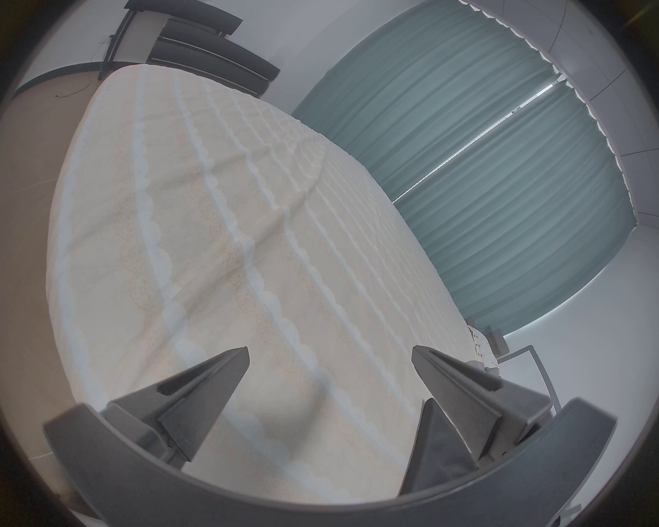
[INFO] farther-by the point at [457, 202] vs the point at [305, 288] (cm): 105
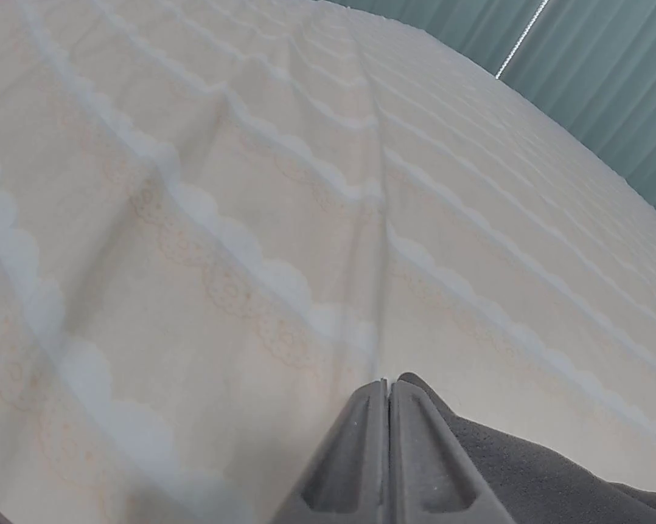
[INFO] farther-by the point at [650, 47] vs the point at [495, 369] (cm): 53
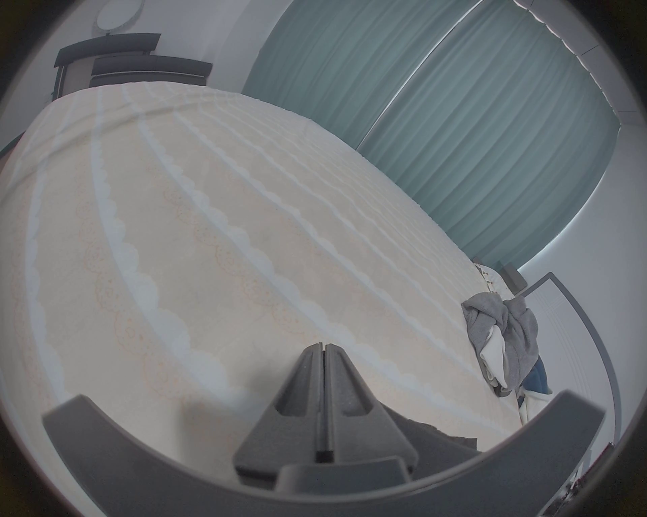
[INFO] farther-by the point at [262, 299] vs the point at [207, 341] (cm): 3
